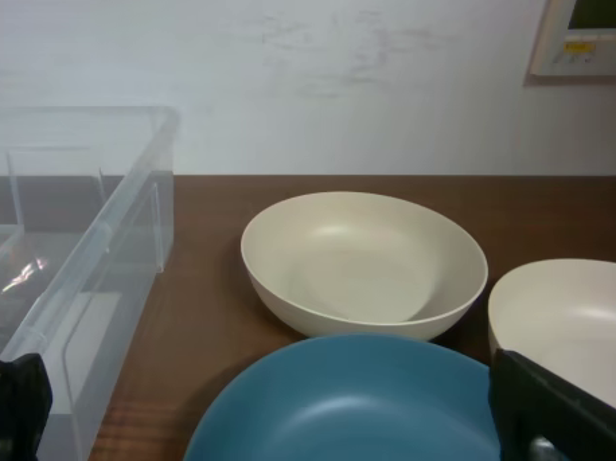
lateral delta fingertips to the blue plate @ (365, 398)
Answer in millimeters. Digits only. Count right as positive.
+67
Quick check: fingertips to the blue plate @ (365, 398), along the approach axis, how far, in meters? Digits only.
0.13
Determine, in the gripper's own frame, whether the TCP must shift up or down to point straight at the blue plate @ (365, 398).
down
